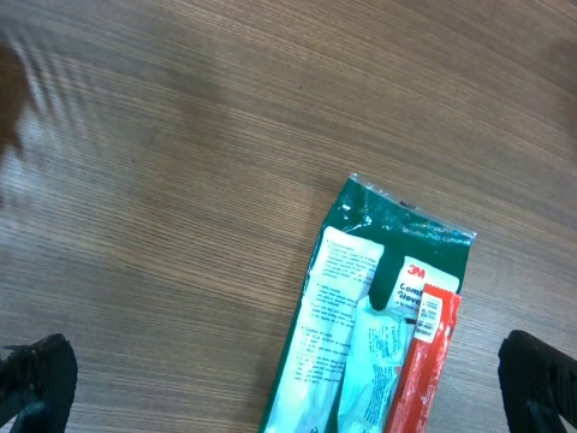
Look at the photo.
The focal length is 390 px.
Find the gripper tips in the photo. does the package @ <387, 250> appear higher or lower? higher
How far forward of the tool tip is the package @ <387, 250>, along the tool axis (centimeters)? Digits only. 20.1
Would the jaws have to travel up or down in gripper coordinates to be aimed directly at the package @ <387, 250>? down
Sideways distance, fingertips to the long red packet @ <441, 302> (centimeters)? 12.0 right
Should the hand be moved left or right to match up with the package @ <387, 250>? right
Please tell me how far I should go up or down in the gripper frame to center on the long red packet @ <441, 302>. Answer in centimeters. 13.3 down
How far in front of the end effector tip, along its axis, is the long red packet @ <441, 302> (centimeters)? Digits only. 18.9
